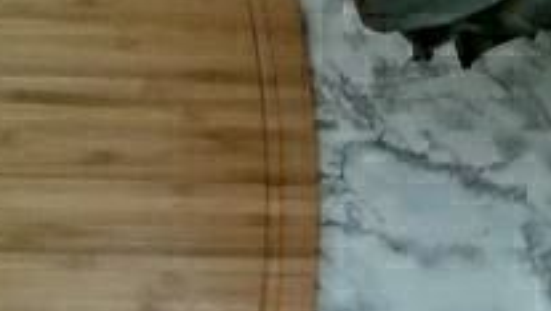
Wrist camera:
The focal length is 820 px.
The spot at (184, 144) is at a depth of 41.0 centimetres.
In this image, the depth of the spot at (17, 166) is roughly 40.2 centimetres.
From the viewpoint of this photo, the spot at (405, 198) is 42.9 centimetres away.
